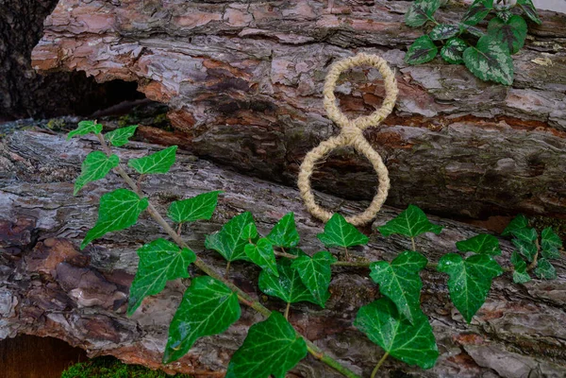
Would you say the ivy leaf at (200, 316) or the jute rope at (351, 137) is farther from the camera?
The jute rope.
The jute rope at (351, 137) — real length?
131 mm.
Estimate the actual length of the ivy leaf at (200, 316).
62 mm.
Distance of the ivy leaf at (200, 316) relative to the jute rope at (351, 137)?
190 mm.
